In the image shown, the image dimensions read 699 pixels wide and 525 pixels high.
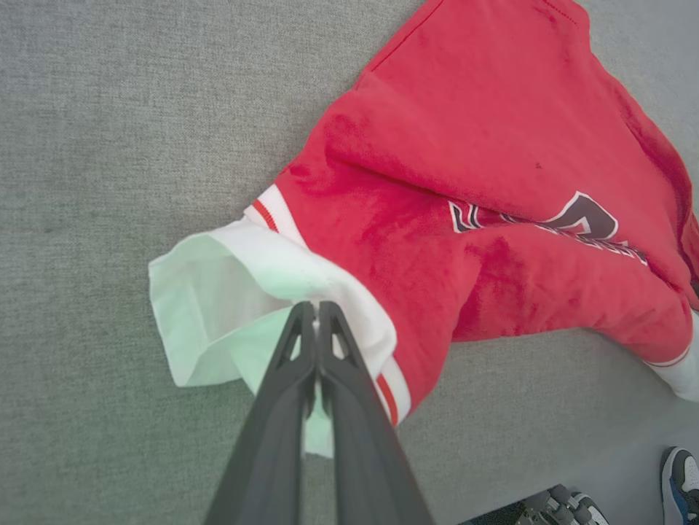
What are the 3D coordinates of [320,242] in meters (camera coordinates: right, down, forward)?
(-0.013, -0.009, 0.155)

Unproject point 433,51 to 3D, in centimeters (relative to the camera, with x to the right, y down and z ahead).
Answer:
(4.8, -12.0, 20.2)

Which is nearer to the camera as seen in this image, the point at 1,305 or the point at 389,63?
the point at 1,305

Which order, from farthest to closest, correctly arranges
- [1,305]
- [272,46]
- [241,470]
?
1. [272,46]
2. [1,305]
3. [241,470]

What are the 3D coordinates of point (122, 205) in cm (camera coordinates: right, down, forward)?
(-9.1, -2.3, 13.6)

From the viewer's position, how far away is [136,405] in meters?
0.135

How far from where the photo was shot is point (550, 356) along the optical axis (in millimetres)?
237

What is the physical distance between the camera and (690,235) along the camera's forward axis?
29.5cm

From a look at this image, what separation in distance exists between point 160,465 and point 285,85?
176 mm

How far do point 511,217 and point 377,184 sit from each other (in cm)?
7.7

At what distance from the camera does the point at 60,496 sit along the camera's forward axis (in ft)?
0.408

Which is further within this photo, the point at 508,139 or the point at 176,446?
the point at 508,139

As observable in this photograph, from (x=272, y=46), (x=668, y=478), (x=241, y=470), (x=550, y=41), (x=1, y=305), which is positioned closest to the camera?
(x=241, y=470)

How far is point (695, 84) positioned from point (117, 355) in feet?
1.763

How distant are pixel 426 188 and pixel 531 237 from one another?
0.181 ft

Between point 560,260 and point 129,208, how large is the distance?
19.7cm

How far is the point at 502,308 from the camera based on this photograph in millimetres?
179

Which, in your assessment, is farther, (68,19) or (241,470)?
(68,19)

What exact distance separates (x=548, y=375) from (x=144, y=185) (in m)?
0.255

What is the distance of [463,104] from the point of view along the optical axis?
0.666 feet

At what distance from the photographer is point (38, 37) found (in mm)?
131

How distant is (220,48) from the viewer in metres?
0.160

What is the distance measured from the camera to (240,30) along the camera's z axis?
0.165 meters
